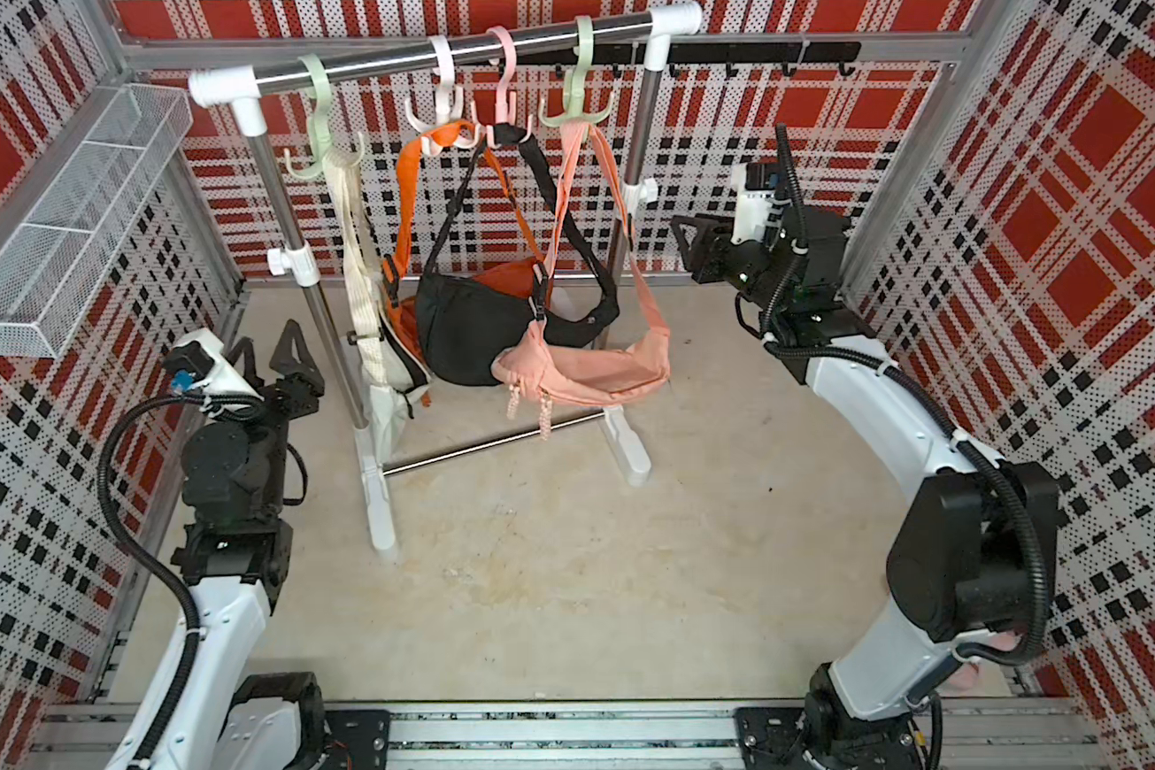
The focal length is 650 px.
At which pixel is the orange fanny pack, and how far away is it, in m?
(404, 306), 0.834 m
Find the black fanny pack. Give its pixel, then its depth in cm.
(464, 328), 83.4 cm
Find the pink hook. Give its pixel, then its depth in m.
(506, 111), 0.650 m
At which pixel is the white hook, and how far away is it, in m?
(449, 102), 0.646 m
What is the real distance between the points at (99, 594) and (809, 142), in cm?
125.5
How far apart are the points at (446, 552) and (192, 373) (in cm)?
45.2
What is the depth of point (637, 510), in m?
0.941
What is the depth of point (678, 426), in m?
1.042
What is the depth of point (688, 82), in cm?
97.7
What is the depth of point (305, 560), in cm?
90.8
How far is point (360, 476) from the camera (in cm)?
93.7
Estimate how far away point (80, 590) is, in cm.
84.0
